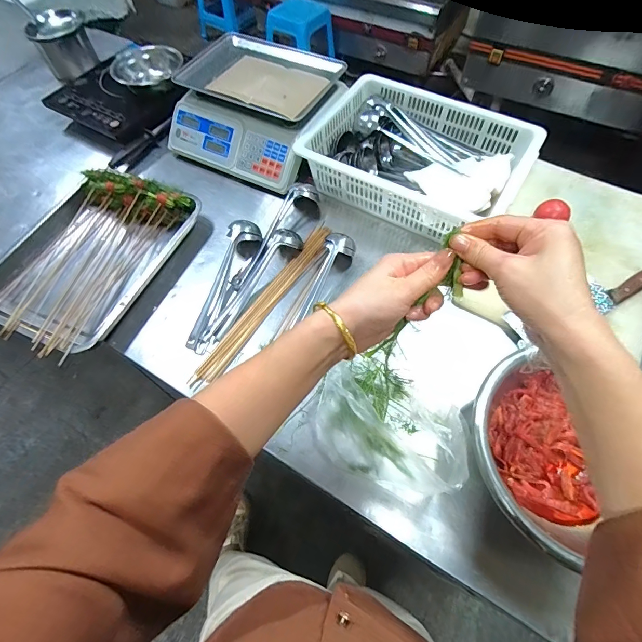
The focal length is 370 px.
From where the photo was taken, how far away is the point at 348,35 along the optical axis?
84.03 inches

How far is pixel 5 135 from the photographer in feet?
3.104

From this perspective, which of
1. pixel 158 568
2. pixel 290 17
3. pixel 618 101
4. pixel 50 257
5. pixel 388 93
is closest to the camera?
pixel 158 568

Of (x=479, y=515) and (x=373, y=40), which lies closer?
(x=479, y=515)

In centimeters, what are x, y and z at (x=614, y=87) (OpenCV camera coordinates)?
(118.1, -94.1, 148.1)

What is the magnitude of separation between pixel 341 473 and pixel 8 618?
42.3 centimetres

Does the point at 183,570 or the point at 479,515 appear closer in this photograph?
the point at 183,570

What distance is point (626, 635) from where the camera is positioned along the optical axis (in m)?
0.226

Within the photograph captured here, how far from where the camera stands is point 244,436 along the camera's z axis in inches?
11.27

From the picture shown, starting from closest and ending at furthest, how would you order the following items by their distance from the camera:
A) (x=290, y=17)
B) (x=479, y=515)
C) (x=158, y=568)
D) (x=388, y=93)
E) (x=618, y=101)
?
(x=158, y=568), (x=479, y=515), (x=388, y=93), (x=618, y=101), (x=290, y=17)

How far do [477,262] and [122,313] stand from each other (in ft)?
2.004

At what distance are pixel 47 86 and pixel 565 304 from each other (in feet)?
4.580

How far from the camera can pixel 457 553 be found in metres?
0.497

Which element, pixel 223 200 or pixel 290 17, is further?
pixel 290 17

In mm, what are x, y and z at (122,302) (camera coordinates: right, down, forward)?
(-353, -33, 657)

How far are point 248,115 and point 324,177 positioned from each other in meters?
0.228

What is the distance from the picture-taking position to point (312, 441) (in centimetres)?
57.2

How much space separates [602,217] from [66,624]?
98.3 cm

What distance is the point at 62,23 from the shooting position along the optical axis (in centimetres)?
98.2

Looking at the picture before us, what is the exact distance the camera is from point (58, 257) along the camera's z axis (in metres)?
0.727

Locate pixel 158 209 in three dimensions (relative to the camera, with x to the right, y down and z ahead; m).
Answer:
(-0.330, -0.228, 0.749)

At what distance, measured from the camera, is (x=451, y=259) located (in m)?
0.315

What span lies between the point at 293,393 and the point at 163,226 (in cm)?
60.3
